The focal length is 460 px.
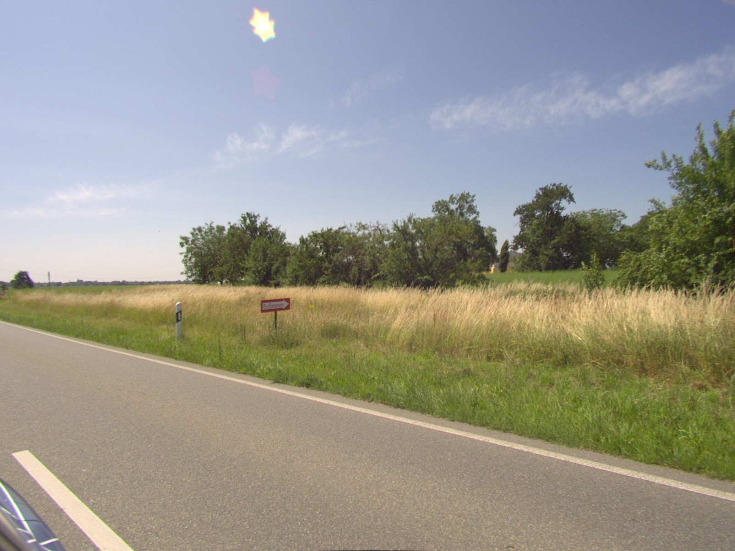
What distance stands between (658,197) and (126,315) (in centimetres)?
2150

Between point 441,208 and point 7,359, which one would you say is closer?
point 7,359

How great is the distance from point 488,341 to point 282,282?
2938cm

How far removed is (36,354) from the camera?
10.4 m

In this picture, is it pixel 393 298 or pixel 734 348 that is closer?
pixel 734 348

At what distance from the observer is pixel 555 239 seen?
59089 millimetres

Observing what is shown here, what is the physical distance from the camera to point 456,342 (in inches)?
361

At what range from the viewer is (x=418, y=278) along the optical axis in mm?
21073

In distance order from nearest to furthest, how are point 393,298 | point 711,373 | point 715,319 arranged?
point 711,373 → point 715,319 → point 393,298

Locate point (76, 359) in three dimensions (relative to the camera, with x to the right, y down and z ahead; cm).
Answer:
(-596, 166, 950)

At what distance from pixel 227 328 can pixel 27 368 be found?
22.8 ft

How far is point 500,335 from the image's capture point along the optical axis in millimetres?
8565

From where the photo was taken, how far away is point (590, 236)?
177 feet

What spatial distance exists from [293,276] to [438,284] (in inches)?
450

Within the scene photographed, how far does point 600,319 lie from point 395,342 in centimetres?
432

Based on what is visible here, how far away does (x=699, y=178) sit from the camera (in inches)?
466

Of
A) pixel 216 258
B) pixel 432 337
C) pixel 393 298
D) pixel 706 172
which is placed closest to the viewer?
pixel 432 337

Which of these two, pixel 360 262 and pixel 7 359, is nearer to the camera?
pixel 7 359

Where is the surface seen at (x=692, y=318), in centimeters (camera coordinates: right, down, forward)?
(504, 65, 702)

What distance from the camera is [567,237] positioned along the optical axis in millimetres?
54278

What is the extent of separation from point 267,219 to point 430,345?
40.5m

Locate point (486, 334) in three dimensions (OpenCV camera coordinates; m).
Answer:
(2.22, 1.07, 8.48)

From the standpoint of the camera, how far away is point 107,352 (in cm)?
1062
